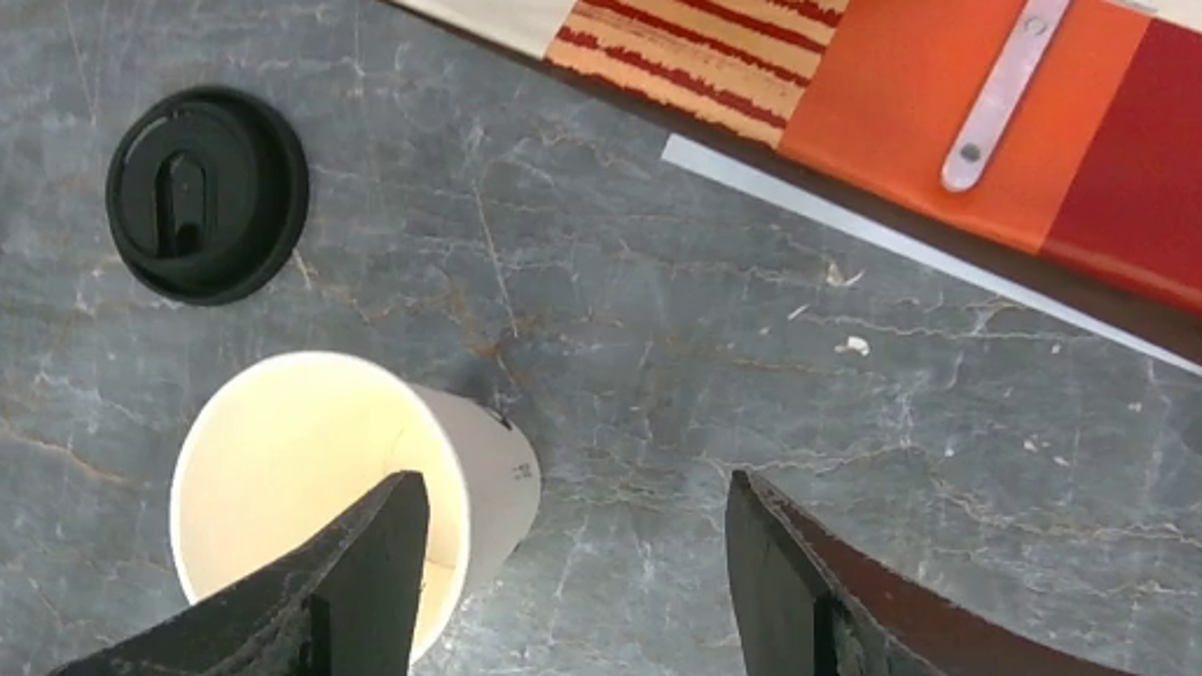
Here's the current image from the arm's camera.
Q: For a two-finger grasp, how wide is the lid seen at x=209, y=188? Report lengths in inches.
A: 3.3 inches
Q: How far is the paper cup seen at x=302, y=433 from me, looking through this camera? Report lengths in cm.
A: Somewhere near 27.1 centimetres.
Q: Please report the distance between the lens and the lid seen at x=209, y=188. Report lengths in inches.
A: Close to 14.0 inches.
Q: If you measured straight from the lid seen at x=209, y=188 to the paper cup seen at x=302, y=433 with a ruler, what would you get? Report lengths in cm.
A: Around 14.0 centimetres, point to point.
